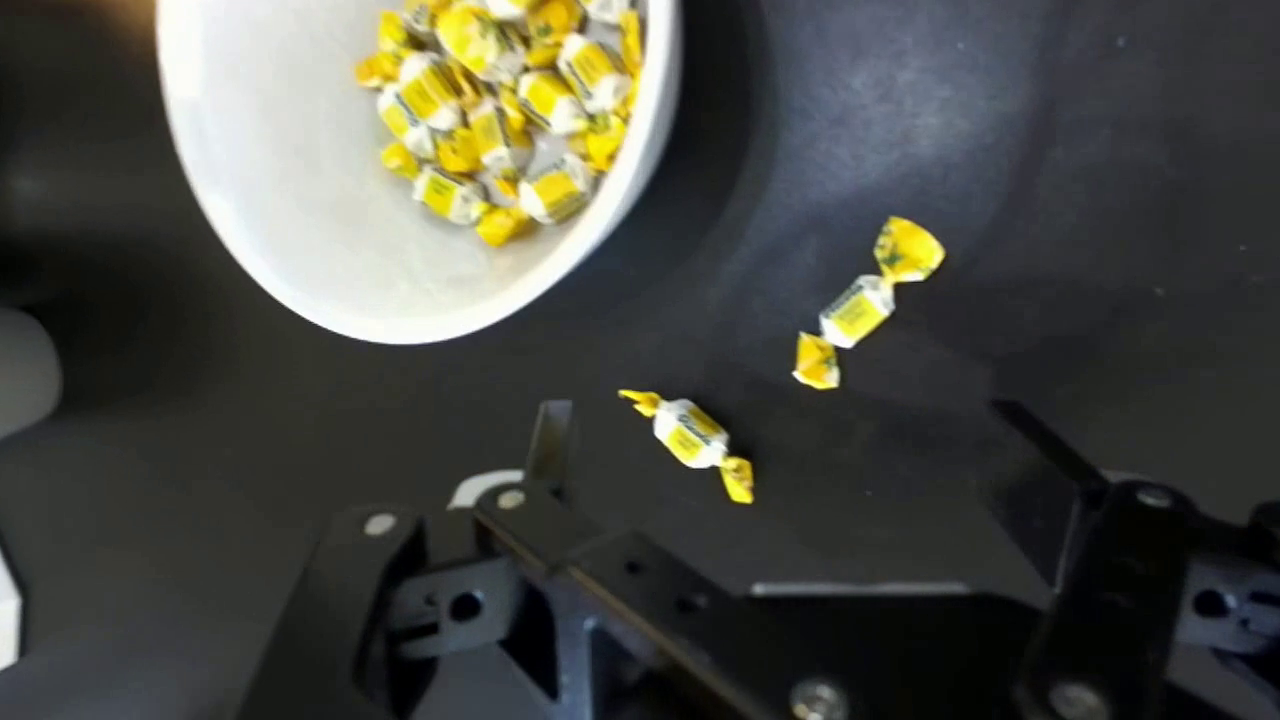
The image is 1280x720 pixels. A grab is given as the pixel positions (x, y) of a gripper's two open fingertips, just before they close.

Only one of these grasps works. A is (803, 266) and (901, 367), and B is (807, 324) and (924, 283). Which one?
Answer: A

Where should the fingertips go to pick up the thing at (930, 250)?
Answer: [[817, 268], [913, 342]]

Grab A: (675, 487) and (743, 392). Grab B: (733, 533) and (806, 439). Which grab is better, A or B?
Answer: A

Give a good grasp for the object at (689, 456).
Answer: [[664, 468], [735, 398]]

